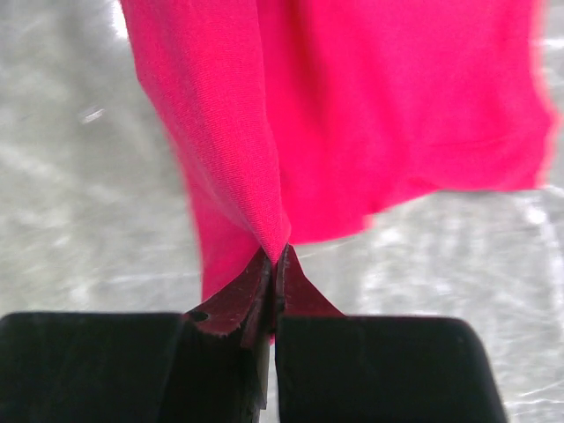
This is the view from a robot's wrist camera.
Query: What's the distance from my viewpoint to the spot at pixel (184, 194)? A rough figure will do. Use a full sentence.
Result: Along the camera's viewing axis, the spot at pixel (184, 194) is 24 centimeters out.
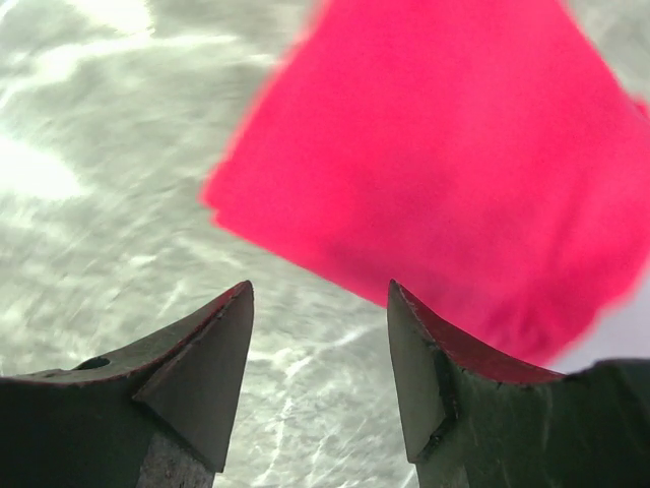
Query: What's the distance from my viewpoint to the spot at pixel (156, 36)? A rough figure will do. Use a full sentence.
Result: Along the camera's viewing axis, the spot at pixel (156, 36) is 19 centimeters out.
